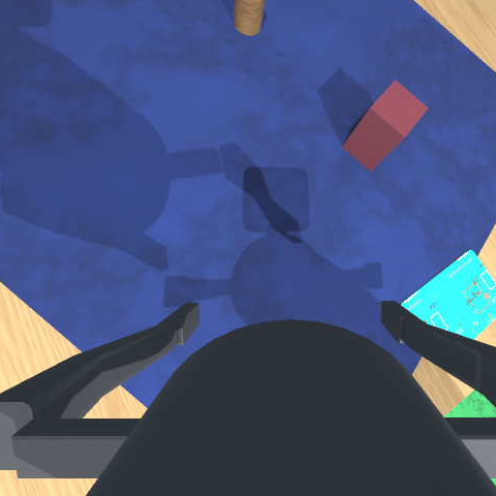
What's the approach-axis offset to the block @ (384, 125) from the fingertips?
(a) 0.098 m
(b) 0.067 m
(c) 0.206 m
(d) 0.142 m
b
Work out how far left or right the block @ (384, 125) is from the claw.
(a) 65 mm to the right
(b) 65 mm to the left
a
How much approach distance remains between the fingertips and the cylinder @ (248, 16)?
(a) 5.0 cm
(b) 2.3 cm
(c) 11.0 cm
c
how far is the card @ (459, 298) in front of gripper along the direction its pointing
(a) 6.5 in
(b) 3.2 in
b
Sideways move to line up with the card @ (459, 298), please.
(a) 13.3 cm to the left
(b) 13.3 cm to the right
b
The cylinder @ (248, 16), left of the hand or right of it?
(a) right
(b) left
b
